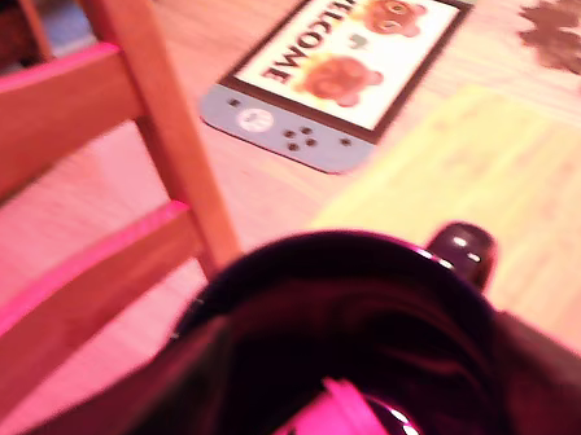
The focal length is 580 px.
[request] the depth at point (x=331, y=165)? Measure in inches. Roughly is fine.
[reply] That's 50 in.
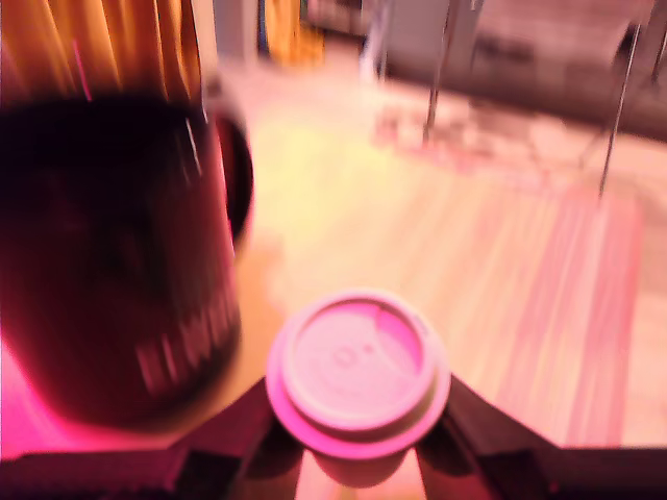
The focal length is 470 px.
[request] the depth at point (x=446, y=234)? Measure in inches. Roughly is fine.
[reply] That's 10 in.
